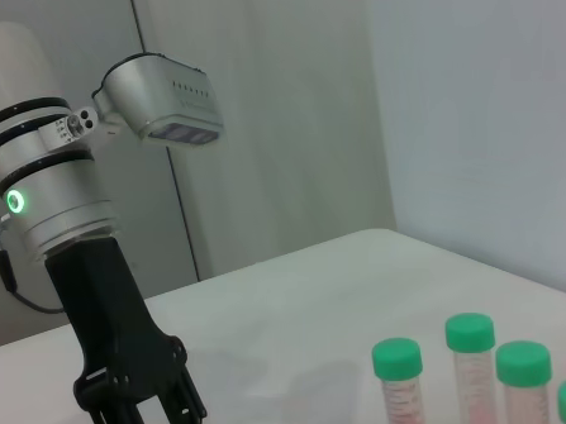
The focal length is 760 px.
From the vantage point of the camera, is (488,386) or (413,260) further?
(413,260)

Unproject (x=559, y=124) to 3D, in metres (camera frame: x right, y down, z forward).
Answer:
(0.230, -0.073, 0.646)

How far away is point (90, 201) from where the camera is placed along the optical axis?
1.388 ft

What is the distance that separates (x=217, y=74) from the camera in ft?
5.28

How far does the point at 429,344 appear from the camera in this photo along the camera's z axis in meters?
0.65

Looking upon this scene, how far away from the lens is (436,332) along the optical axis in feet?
2.18

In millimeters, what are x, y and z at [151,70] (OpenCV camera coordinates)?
(-70, -76, 410)

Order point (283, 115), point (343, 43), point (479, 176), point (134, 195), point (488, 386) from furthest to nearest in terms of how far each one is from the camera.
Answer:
point (134, 195)
point (283, 115)
point (343, 43)
point (479, 176)
point (488, 386)

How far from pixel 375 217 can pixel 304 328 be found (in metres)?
0.52

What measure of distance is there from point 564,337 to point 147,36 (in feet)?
4.99

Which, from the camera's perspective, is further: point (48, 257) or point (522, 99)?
point (522, 99)

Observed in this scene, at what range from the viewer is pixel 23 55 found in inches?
17.06

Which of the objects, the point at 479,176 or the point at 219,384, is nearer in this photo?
the point at 219,384

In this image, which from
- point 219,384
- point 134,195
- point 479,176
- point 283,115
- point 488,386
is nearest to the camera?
point 488,386

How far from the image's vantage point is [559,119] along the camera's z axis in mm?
644

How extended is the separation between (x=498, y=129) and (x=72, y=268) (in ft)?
1.47

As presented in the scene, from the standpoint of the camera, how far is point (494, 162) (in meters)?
0.73

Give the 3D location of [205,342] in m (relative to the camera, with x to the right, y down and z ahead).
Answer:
(-0.072, 0.122, 0.718)

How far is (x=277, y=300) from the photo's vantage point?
791 millimetres

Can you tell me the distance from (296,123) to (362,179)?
203 millimetres

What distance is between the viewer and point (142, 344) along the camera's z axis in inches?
16.81

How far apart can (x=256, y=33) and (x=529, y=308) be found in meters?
0.85

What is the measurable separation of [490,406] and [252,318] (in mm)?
397
